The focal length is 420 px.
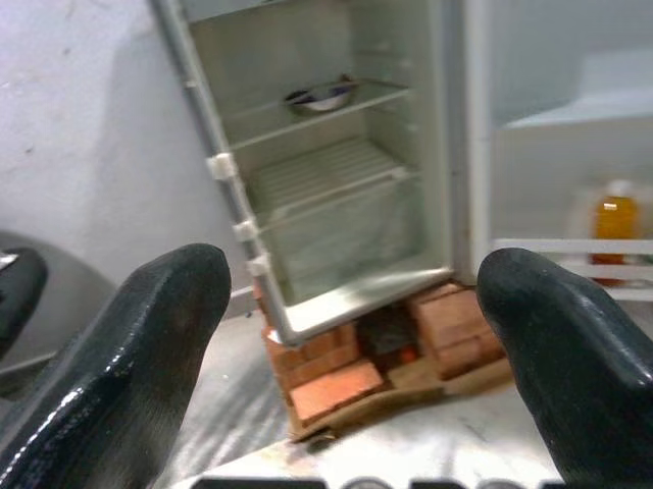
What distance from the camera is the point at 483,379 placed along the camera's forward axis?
37.68 inches

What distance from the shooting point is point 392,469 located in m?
0.860

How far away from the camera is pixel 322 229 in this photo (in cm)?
90.4

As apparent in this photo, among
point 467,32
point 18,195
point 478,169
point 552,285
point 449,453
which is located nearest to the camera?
point 552,285

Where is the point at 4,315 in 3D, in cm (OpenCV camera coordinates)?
(-64.4, 14.5, 81.9)

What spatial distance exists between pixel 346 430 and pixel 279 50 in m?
0.881

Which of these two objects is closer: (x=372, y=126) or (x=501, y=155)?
(x=501, y=155)

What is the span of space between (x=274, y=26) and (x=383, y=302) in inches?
25.89

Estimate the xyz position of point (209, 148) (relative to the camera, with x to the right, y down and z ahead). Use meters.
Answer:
(-0.187, -0.149, 0.652)

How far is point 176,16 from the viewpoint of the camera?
565 millimetres

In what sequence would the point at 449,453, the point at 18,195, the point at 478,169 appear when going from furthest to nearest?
the point at 18,195
the point at 449,453
the point at 478,169

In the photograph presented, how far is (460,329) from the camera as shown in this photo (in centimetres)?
91.1

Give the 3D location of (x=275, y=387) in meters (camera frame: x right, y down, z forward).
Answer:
(-0.138, 0.381, 1.085)

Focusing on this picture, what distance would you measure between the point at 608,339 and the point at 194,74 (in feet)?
2.107

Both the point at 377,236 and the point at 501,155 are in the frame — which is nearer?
the point at 501,155

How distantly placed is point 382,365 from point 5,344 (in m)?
0.819

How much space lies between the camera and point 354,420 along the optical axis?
0.952 m

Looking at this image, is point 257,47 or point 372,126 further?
point 372,126

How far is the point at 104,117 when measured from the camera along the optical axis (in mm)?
980

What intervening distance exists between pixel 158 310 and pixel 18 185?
1.172 m

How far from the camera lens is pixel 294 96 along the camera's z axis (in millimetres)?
859

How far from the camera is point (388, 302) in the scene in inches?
37.28

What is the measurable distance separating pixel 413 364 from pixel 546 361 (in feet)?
3.389
